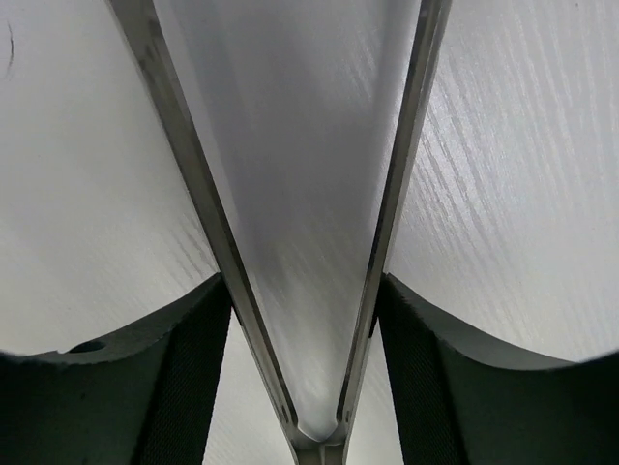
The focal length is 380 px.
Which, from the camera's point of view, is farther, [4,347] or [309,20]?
[4,347]

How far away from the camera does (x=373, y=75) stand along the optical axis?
11.7 cm

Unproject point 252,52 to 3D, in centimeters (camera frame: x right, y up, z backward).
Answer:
(-1.8, 5.5, -11.5)

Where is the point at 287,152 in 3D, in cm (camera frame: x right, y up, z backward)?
(-0.8, 2.7, -12.8)

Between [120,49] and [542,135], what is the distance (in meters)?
0.137

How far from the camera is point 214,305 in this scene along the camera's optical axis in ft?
0.406

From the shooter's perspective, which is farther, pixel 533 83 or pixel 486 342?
pixel 533 83

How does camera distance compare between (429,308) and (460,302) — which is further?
(460,302)

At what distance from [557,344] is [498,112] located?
108mm

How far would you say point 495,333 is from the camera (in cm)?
16.1

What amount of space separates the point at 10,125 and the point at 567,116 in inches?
7.25

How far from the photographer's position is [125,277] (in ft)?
0.497

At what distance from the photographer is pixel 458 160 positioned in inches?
5.06

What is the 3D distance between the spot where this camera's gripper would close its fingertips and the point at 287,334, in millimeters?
30

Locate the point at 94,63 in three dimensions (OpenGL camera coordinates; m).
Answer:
(-0.067, 0.052, -0.117)

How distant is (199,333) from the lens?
108mm

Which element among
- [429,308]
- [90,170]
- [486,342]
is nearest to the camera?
[486,342]

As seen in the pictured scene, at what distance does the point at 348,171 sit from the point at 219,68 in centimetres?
5.3

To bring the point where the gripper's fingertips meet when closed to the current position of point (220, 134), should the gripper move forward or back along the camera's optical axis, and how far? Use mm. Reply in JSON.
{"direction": "back", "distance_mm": 24}

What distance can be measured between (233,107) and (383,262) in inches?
3.07

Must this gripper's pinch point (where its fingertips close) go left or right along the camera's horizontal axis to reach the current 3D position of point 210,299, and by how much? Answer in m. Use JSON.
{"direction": "left", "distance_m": 0.029}

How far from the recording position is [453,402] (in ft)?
0.245

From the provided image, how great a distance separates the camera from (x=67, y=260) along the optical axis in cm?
14.8

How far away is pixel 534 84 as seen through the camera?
11.8 centimetres

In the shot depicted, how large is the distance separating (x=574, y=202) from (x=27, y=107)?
0.190 meters

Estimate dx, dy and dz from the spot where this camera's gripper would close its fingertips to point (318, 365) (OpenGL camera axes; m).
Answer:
(0.006, -0.042, -0.022)

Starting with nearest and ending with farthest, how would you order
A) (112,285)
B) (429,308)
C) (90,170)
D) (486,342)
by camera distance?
(486,342) → (429,308) → (90,170) → (112,285)
